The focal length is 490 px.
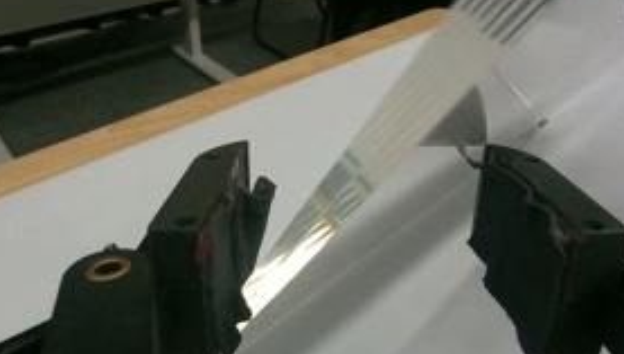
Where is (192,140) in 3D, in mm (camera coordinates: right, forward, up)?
(-86, 354, 26)

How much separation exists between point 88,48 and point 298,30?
888mm

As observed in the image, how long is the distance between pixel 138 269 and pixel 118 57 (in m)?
2.061

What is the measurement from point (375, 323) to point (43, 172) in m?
0.247

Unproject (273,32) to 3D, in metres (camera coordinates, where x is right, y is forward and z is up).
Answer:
(-0.172, 2.197, 0.651)

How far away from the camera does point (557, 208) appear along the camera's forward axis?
0.077m

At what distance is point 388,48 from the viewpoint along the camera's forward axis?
504mm

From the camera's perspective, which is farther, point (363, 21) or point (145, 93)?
point (145, 93)

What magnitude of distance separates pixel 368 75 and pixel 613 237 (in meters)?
0.394

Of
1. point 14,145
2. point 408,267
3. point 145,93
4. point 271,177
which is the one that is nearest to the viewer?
point 408,267

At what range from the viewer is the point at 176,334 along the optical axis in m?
0.079

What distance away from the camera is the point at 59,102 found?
5.356ft

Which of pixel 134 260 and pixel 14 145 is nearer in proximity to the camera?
pixel 134 260

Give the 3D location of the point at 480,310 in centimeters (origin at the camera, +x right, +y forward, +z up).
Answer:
(8.4, 24.3, -6.6)

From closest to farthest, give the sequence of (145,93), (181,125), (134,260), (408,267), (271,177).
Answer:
(134,260) < (408,267) < (271,177) < (181,125) < (145,93)

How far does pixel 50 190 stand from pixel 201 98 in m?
0.171

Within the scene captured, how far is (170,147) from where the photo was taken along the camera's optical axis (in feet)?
1.135

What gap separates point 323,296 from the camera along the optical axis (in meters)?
0.247

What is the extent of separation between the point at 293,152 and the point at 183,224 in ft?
0.886

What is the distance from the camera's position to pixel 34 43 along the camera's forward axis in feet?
6.256

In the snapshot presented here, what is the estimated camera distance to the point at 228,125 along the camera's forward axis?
0.372m

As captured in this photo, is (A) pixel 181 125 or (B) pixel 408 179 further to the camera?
(A) pixel 181 125

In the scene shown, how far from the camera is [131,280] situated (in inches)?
2.71
